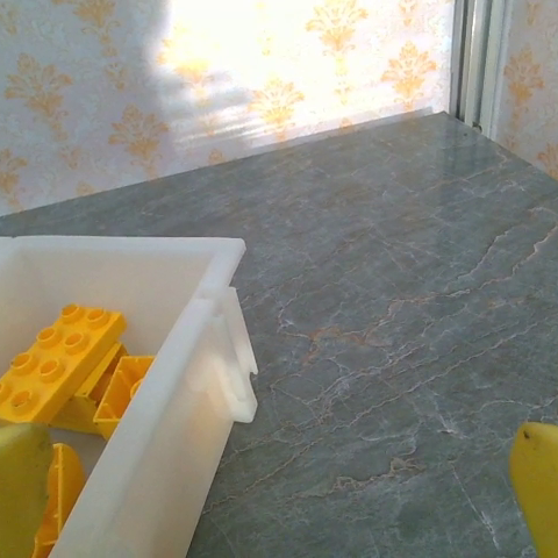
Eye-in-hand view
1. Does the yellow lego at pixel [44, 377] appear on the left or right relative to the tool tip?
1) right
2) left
2
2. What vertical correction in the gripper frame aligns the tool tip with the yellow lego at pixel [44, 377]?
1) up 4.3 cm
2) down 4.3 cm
2
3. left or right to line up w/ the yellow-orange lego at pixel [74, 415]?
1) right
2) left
2
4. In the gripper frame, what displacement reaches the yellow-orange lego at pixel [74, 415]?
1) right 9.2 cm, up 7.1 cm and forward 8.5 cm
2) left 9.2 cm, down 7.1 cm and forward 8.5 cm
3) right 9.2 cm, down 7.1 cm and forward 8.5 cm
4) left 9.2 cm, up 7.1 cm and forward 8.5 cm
2
